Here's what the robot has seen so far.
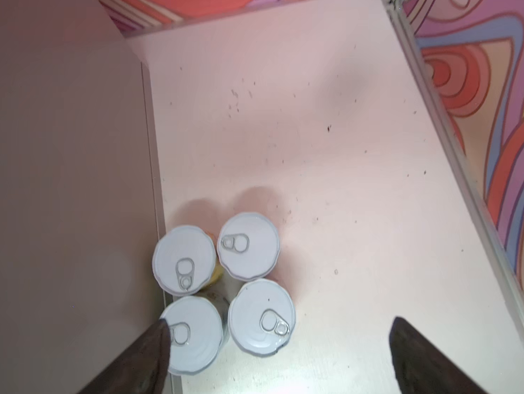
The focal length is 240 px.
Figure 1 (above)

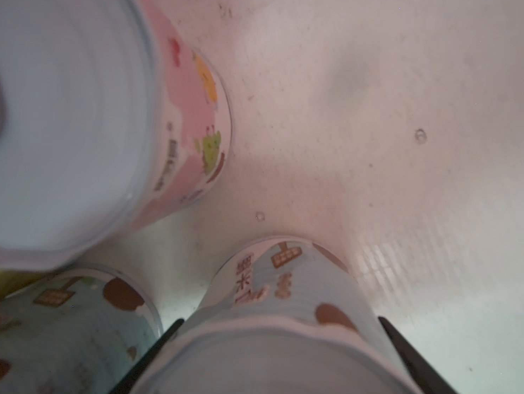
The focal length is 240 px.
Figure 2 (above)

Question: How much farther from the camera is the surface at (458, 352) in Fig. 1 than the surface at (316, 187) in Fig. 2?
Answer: 183 mm

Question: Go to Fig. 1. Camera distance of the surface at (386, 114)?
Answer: 374 mm

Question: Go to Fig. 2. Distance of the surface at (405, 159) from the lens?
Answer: 99 mm

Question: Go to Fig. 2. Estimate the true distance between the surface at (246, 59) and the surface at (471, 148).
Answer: 102 mm

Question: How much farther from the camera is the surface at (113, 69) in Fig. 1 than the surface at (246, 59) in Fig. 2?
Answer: 223 mm

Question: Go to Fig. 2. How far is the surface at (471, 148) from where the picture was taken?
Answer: 94 mm

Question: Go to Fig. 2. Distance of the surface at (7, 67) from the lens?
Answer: 55 mm

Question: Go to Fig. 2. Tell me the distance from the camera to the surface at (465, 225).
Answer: 99 mm

